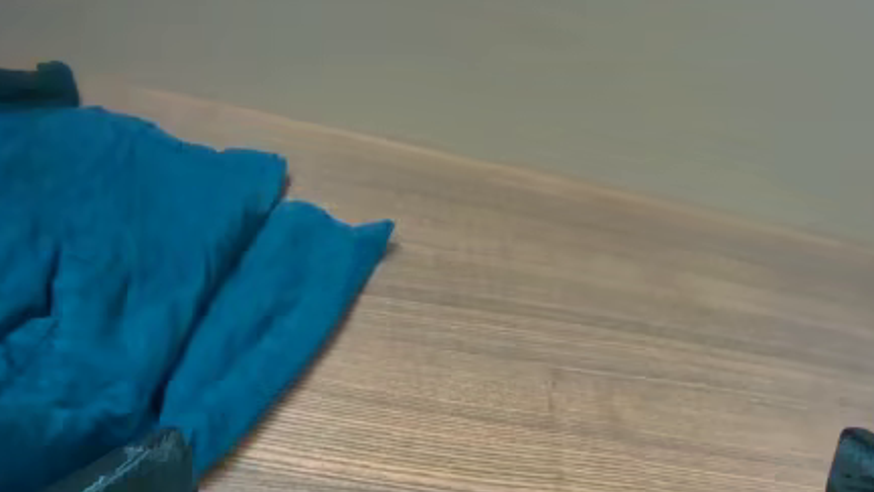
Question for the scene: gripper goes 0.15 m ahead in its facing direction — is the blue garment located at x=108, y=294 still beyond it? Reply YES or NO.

YES.

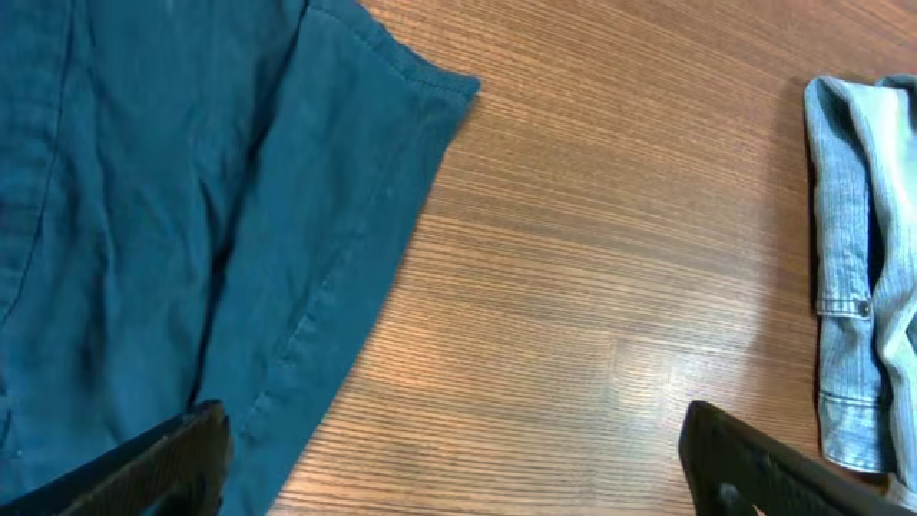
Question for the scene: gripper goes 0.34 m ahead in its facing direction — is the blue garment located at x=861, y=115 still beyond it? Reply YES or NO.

NO.

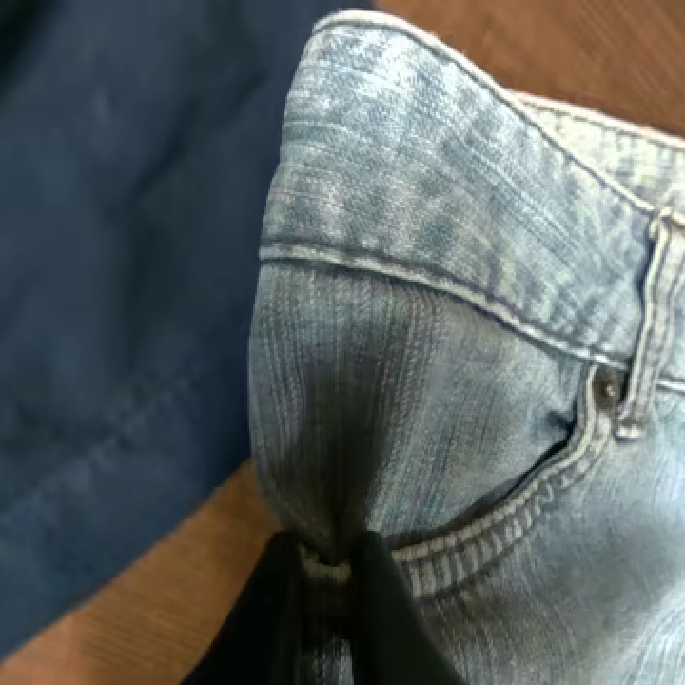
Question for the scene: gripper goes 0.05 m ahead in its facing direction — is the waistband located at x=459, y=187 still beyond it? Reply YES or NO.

YES.

